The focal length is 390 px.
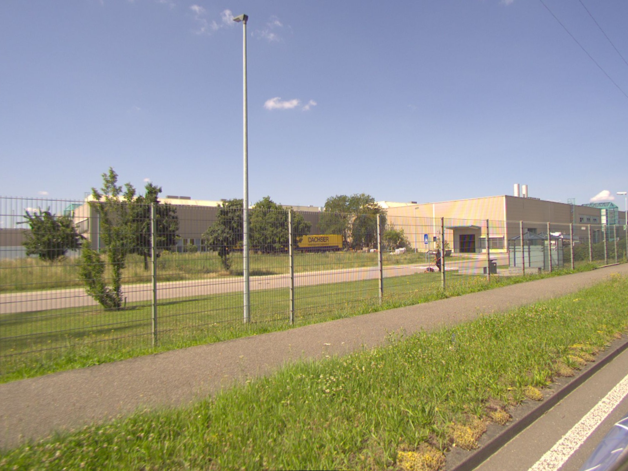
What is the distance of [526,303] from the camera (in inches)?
315

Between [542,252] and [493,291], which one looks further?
[542,252]

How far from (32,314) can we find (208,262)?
26.0 metres

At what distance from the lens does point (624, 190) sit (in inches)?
1865

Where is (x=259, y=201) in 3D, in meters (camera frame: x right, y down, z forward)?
(-8.57, -5.22, 61.20)

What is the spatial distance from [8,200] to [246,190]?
5.63m

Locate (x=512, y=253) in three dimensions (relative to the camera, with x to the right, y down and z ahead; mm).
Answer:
(6623, 588, 13022)

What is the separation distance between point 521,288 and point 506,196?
6758 cm

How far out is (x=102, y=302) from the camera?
12915mm

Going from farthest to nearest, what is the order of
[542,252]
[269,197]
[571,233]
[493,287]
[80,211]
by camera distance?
[269,197] → [571,233] → [542,252] → [493,287] → [80,211]

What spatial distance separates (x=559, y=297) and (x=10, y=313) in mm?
16766

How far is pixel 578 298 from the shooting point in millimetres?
7762

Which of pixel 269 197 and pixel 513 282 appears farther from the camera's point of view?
pixel 269 197

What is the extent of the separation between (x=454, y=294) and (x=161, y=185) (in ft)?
94.3

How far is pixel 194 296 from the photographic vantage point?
17275 millimetres

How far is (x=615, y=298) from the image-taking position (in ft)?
26.6

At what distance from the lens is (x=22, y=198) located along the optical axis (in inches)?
186

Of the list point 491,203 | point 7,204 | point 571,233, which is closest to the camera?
point 7,204

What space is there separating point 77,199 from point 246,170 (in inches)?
201

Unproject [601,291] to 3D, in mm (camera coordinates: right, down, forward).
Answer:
(6461, 1210, 8763)

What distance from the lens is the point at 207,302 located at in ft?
45.3

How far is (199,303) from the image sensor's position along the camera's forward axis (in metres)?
13.7

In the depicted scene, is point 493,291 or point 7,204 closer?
point 7,204
